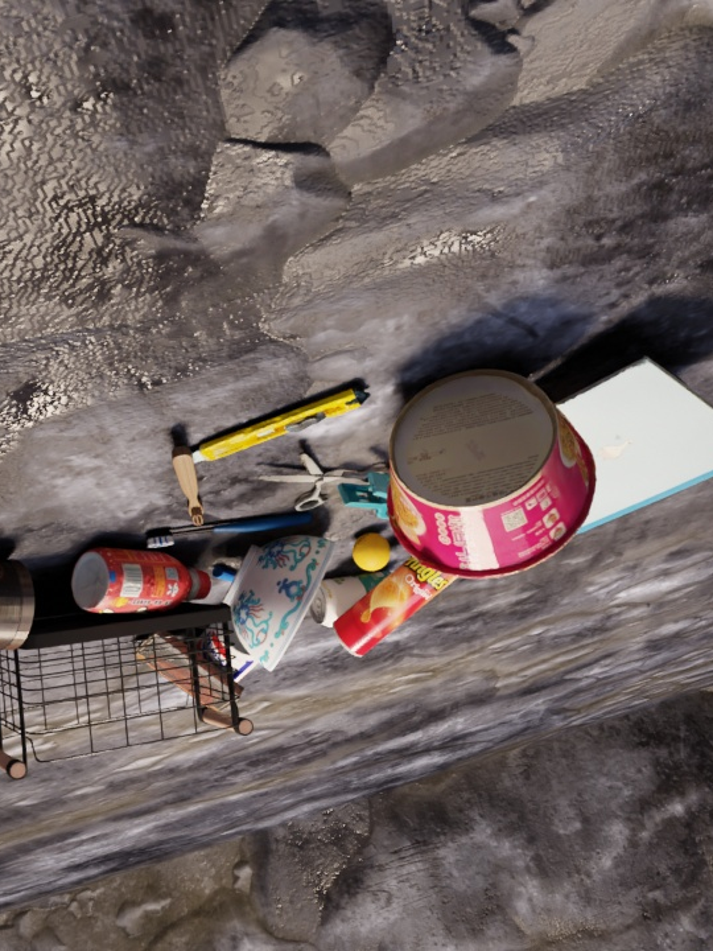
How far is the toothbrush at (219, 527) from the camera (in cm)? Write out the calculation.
Edges: (146, 540), (313, 517)
True size parallel to the image plane: about 16.0 cm
Size in pixels = sqrt((313 - 146)^2 + (540 - 517)^2) = 169 px
Focal length: about 1210 px
Distance = focal length * true size / size in pixels = 1210 * 16.0 / 169 = 114.6 cm
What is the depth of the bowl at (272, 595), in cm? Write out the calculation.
Edges: (312, 535), (254, 662)
True size parallel to the image plane: about 14.0 cm
Size in pixels = sqrt((312 - 254)^2 + (662 - 535)^2) = 140 px
Distance = focal length * true size / size in pixels = 1210 * 14.0 / 140 = 121.0 cm
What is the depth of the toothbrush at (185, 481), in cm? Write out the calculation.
Edges: (178, 447), (203, 523)
True size parallel to the image plane: about 6.7 cm
Size in pixels = sqrt((203 - 178)^2 + (523 - 447)^2) = 80 px
Distance = focal length * true size / size in pixels = 1210 * 6.7 / 80 = 101.3 cm
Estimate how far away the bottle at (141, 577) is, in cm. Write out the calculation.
Edges: (71, 580), (211, 580)
True size parallel to the image plane: about 13.3 cm
Size in pixels = 211 - 71 = 140 px
Distance = focal length * true size / size in pixels = 1210 * 13.3 / 140 = 115.0 cm
